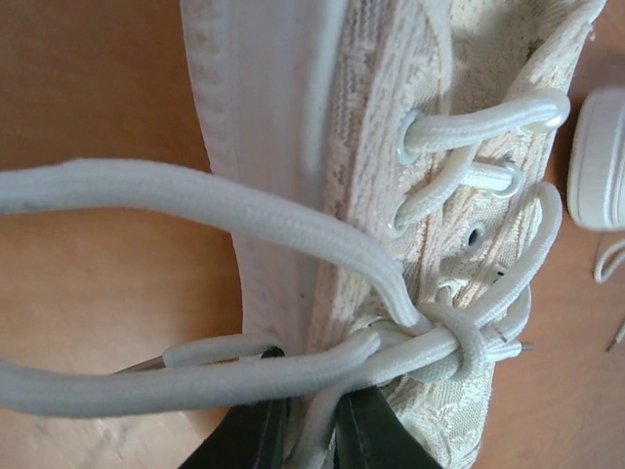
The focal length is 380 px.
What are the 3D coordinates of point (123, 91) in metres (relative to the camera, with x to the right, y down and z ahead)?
(-0.057, -0.045, 0.117)

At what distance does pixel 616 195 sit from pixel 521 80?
0.667 feet

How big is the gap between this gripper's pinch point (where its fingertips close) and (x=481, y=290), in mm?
52

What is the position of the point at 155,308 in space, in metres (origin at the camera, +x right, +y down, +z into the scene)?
(-0.055, 0.026, 0.136)

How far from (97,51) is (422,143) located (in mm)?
101

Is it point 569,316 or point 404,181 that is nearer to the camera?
point 404,181

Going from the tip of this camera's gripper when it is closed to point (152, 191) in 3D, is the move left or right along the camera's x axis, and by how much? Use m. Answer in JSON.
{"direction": "left", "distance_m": 0.024}

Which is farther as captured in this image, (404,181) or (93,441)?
(93,441)

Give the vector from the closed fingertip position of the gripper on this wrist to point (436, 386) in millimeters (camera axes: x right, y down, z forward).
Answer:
(31, 3, 1)

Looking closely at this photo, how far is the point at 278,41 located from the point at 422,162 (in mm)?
34

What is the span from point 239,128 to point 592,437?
0.546m

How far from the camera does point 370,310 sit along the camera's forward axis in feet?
0.256

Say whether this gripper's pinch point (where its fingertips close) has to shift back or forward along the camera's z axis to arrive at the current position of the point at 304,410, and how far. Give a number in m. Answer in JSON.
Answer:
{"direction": "back", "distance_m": 0.019}

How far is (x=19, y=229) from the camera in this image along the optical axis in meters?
0.110

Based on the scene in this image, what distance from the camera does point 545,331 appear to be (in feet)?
1.023

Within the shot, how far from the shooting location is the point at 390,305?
0.245 ft

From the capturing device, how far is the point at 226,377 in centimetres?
6.5

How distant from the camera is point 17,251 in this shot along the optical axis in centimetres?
11.1

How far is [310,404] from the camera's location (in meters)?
0.074

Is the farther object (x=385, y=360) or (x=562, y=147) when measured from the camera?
(x=562, y=147)

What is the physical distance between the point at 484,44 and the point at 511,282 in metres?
0.061

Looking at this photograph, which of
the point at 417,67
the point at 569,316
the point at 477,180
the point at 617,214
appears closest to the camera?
the point at 417,67

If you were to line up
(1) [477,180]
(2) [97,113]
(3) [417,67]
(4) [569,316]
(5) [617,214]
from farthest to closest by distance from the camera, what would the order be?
(4) [569,316] > (5) [617,214] > (2) [97,113] > (1) [477,180] > (3) [417,67]

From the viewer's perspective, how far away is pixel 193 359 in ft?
0.353

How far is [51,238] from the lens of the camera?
114 mm

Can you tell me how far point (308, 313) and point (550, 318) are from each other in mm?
309

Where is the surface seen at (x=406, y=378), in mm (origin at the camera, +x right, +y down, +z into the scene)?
(23, 33, 89)
